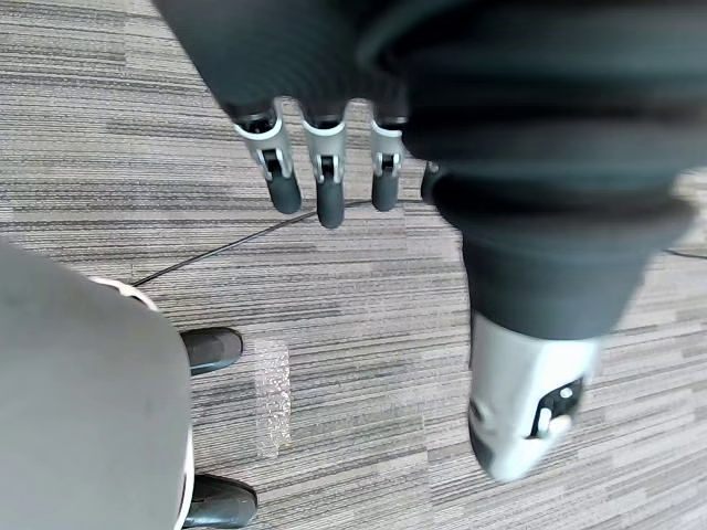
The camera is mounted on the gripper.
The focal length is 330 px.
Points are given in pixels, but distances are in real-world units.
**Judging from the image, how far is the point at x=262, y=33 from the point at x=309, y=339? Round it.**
approx. 57 cm

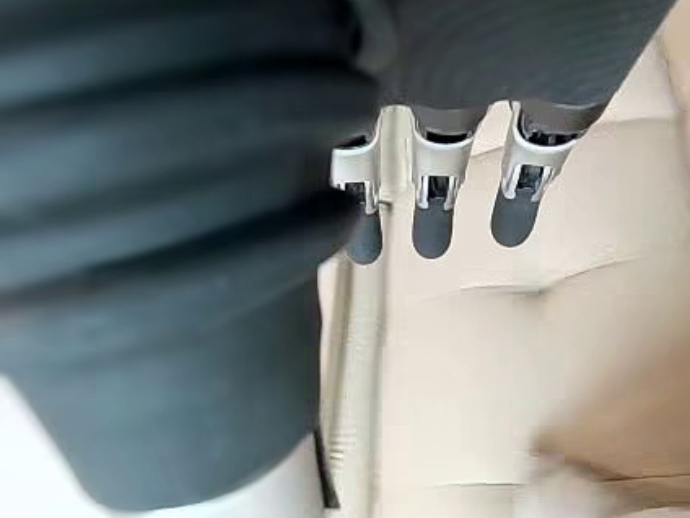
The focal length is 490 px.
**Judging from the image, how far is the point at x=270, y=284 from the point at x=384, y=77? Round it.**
approx. 3 cm

